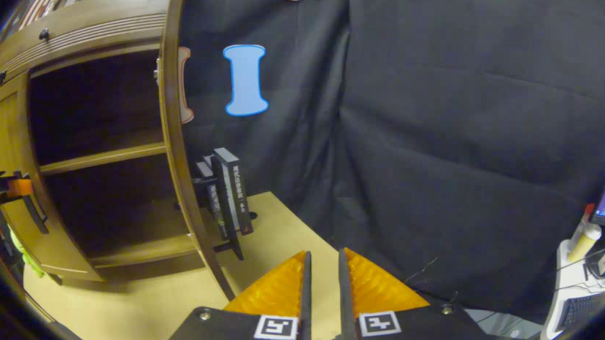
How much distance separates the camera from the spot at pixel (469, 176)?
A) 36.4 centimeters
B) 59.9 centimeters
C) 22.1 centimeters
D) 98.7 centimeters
B
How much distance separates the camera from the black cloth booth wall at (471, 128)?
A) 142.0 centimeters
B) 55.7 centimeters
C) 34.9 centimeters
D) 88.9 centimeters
B
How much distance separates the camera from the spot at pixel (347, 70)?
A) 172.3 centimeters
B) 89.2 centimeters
B
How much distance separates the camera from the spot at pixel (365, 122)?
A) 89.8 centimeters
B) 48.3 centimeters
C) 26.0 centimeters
A
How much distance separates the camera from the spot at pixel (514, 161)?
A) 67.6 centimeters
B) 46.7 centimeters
B
